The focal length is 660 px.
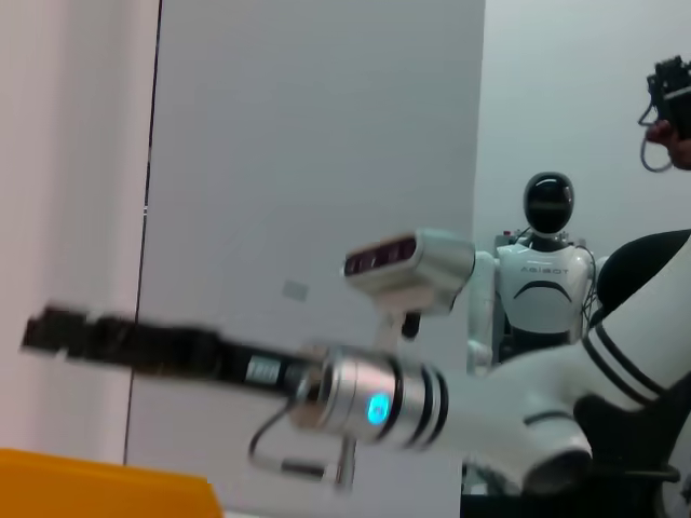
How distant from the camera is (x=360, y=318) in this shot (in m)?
0.752

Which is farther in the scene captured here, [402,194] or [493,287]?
[493,287]

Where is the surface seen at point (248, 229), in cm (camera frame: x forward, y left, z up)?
(78.2, 10.6, 3.9)

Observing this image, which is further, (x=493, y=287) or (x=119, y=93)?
(x=493, y=287)

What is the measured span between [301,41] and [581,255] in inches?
65.68

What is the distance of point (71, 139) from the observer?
68.4cm

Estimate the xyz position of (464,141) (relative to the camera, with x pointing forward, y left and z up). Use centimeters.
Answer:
(75.0, -14.4, 13.7)

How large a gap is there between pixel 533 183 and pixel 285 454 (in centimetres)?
159.6

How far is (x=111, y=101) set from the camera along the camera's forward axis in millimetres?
742

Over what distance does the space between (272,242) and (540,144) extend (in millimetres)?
2299

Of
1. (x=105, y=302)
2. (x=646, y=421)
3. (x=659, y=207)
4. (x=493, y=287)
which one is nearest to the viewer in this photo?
(x=105, y=302)

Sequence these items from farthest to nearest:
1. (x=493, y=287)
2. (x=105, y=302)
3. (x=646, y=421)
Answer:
1. (x=493, y=287)
2. (x=646, y=421)
3. (x=105, y=302)

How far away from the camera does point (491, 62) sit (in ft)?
9.373

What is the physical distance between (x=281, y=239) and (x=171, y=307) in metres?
0.158

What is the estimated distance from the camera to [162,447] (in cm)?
78.5

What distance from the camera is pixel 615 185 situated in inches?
109.43

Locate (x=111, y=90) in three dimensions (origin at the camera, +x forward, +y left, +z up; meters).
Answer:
(0.741, 0.253, 0.192)

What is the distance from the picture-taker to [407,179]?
0.755 metres

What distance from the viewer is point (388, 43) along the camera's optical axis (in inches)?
30.25

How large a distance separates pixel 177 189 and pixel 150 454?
320 mm

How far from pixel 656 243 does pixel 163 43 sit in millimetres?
1400

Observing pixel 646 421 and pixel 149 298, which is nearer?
pixel 149 298

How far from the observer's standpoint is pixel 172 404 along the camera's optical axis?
2.579 ft
